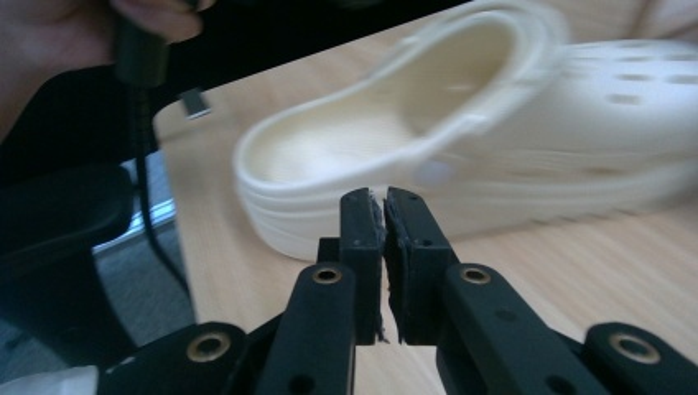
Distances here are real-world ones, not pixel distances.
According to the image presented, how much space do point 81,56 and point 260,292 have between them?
161mm

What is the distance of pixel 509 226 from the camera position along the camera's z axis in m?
0.198

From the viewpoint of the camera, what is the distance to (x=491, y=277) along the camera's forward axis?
0.070 metres

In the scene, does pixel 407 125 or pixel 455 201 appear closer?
pixel 455 201

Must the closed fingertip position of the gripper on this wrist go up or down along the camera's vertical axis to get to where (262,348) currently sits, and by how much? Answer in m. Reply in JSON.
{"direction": "down", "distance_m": 0.019}

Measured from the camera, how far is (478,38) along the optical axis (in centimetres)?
17.9

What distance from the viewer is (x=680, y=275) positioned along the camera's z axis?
16.7 centimetres

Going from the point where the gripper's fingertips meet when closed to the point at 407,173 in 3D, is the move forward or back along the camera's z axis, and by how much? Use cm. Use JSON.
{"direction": "forward", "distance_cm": 4.3}

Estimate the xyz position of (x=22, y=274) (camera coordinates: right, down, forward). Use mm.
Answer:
(-235, 56, 256)

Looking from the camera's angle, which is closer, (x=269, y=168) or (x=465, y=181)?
(x=465, y=181)

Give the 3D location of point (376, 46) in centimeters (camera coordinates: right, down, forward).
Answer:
(2.9, -15.6, 37.1)

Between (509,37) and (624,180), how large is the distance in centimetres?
9.7

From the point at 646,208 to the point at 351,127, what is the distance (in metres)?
0.172

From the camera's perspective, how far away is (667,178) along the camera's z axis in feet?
0.609

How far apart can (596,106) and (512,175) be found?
0.149ft

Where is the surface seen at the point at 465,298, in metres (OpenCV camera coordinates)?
(0.021, 0.018, 0.063)

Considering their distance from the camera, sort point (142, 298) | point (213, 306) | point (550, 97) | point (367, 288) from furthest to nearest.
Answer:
point (142, 298), point (213, 306), point (550, 97), point (367, 288)

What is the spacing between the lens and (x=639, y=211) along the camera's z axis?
7.64 inches

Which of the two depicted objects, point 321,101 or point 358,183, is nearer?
point 358,183

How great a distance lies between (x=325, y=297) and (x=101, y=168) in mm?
330

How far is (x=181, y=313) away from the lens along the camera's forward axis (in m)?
0.877

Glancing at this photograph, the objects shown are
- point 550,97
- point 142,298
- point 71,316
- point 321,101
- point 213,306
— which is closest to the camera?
point 550,97

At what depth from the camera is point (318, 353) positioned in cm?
5.2

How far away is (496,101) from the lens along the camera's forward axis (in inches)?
5.47

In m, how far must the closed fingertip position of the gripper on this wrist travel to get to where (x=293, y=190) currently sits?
0.066

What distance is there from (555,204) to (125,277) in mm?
1093

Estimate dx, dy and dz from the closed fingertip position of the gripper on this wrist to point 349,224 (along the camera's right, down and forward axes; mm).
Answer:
(-8, 0, -29)
